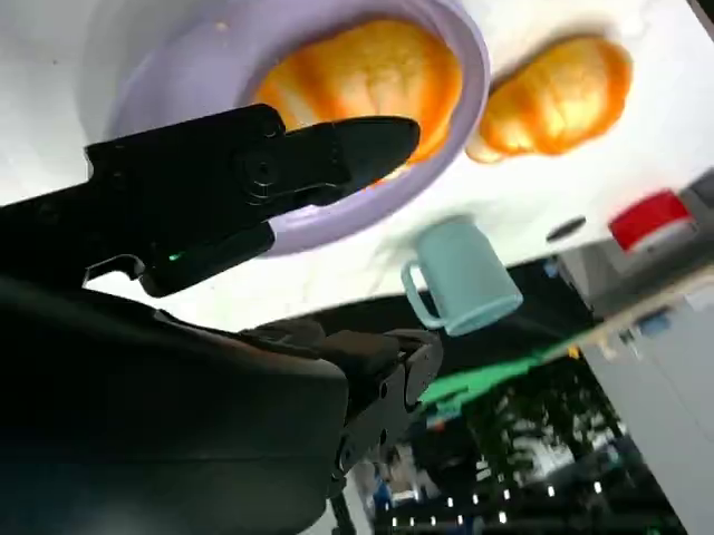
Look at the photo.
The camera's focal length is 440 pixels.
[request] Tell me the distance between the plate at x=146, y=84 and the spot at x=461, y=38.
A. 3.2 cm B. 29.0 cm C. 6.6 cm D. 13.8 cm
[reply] D. 13.8 cm
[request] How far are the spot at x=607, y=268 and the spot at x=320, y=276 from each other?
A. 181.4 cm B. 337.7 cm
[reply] A. 181.4 cm
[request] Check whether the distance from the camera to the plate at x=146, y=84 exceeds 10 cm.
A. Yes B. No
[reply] A. Yes
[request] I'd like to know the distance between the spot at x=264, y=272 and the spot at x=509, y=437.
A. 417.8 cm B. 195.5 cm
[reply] A. 417.8 cm
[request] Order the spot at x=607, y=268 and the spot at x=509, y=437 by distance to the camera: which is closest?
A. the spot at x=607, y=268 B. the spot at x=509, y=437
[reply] A. the spot at x=607, y=268
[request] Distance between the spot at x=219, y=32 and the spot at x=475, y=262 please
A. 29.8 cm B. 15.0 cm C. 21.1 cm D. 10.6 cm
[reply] A. 29.8 cm
